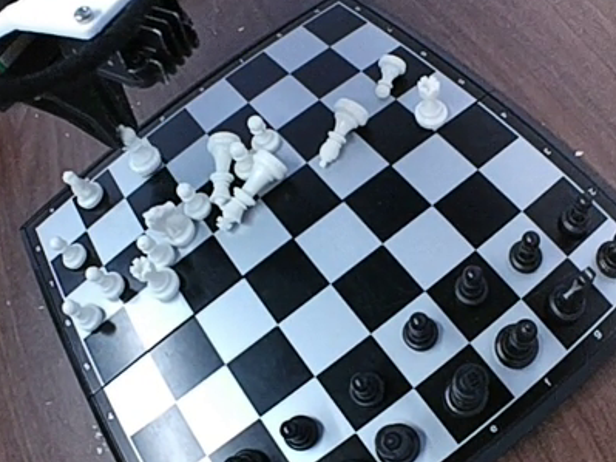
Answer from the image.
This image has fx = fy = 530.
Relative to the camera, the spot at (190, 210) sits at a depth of 27.8 centimeters.
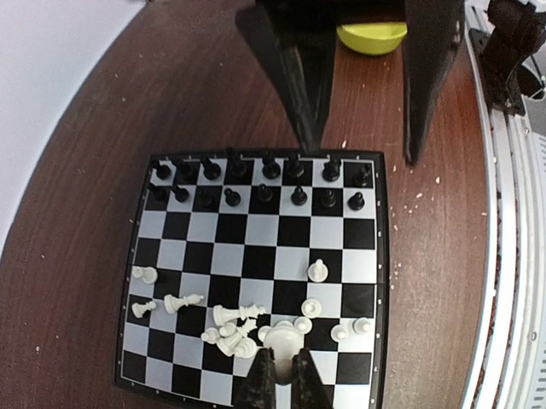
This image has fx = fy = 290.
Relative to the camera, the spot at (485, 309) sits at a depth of 24.0 centimeters.
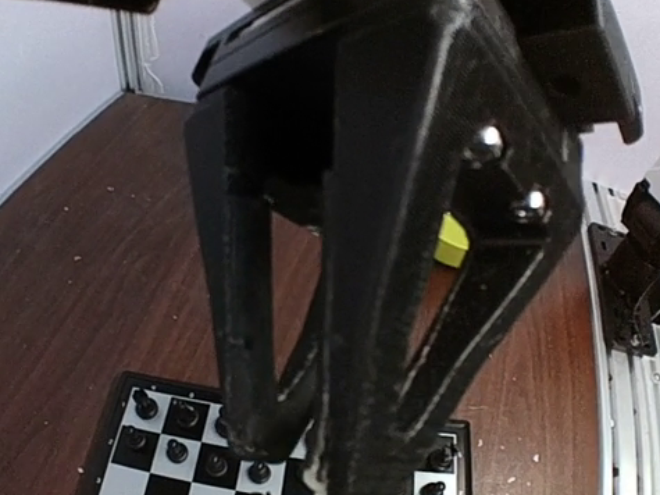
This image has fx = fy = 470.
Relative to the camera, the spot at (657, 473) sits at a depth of 33.0 centimeters.
